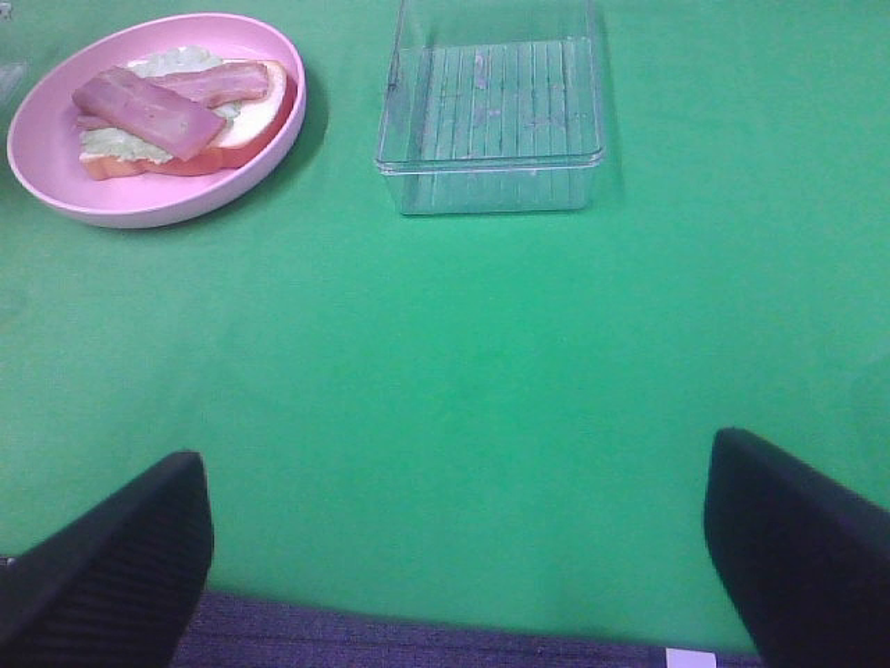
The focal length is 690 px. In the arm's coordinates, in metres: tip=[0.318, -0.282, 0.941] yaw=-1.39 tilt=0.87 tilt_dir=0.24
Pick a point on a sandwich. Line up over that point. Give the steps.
Sandwich: at (168, 120)
Where the gripper would land: (464, 614)
Error right in the image: about -0.194 m
Error up in the image: about 0.310 m
Image right, in the arm's axes = (cos(yaw), sin(yaw)) = (cos(-1.39), sin(-1.39)) = (0.180, -0.984)
Image up, in the arm's axes = (-sin(yaw), cos(yaw)) = (0.984, 0.180)
Move = error right * image right + error up * image up = -0.194 * (0.180, -0.984) + 0.310 * (0.984, 0.180) = (0.270, 0.247) m
Goal = tip + move = (0.318, -0.282) + (0.270, 0.247) = (0.588, -0.035) m
Length of the move = sqrt(0.270^2 + 0.247^2) = 0.366 m
Lined up already (within 0.02 m)? 0.366 >= 0.02, so no
